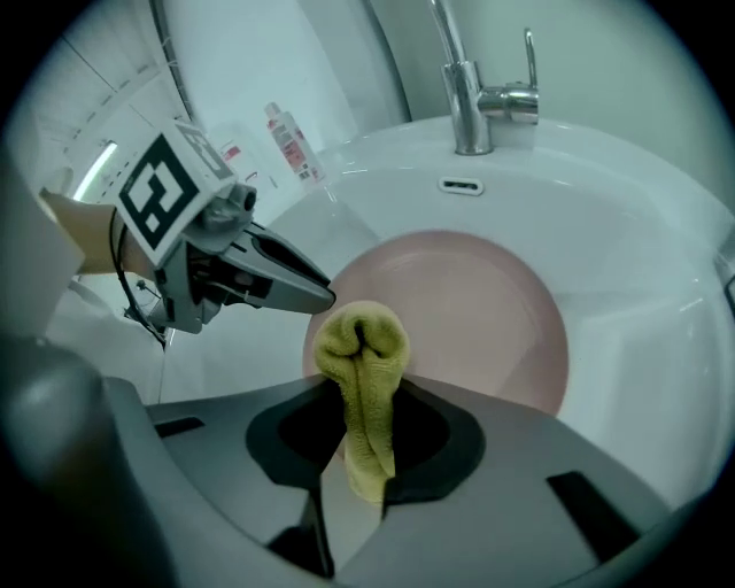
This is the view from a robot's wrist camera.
**Estimate how far from the lens the surface at (386,366) is. Reply in plain English.**
The depth is 8.1 cm.

**what is distance of the surface at (276,218) to the camera
Reply in plain English.**
It's 32.0 cm away.

**How far is it from the surface at (380,178) over to the surface at (257,322)? Reply in plain English.**
They're about 32.5 cm apart.

**what is the distance from camera to the surface at (380,178) minus the distance to the surface at (438,162)
Reply in plain English.**
Depth difference is 6.0 cm.

**What's the depth of the surface at (477,164) in this frame? Reply in plain English.**
That's 14.6 cm.

**Length of the straight line joining the surface at (386,366) and the surface at (481,146)? Reply in plain English.**
Roughly 25.0 cm in a straight line.

